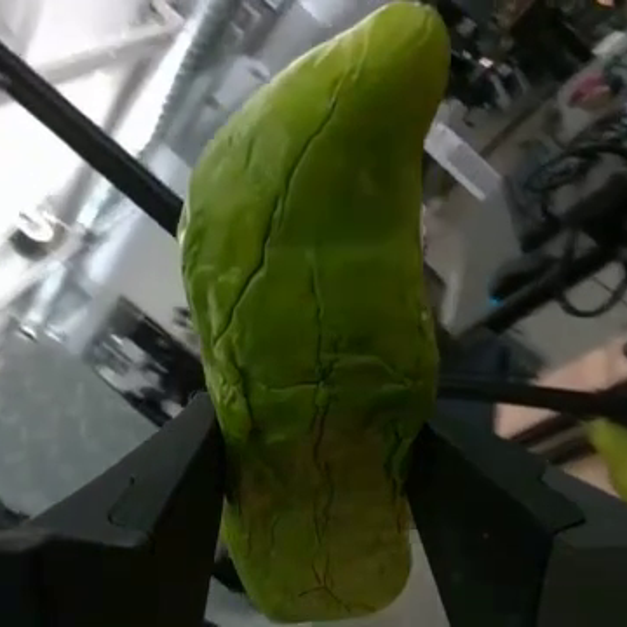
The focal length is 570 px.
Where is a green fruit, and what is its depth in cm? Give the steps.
Pixel: (302, 263)
Opposite edges: (191, 306), (429, 315)
Apparent span = √((429 - 191)² + (315 - 306)²) = 238 px
Physical span ≈ 3.6 cm
Distance from the camera = focal length · physical span / apparent span = 570 · 3.6 / 238 = 8.6 cm
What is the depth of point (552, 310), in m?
0.972
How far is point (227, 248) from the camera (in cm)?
8.3
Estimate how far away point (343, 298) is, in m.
0.081
